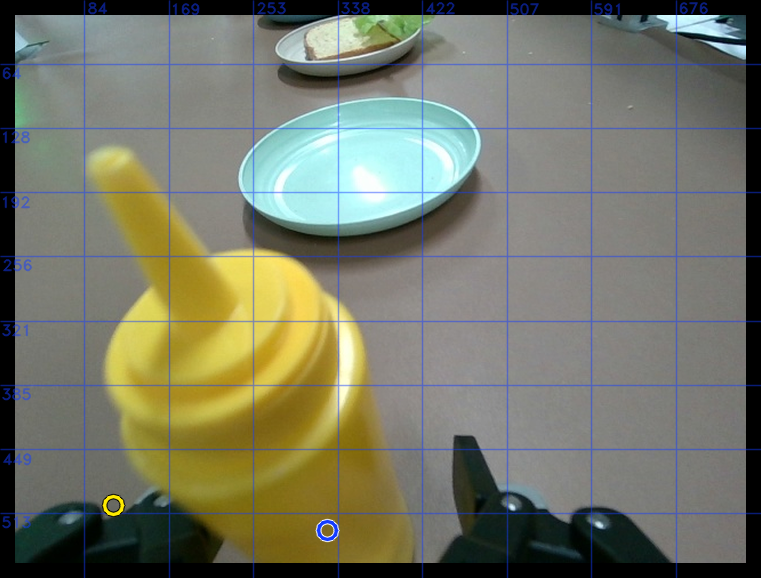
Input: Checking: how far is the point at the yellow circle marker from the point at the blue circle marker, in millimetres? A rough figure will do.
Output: It comes to 170 mm.
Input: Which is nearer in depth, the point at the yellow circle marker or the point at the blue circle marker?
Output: The point at the blue circle marker, by the look of it.
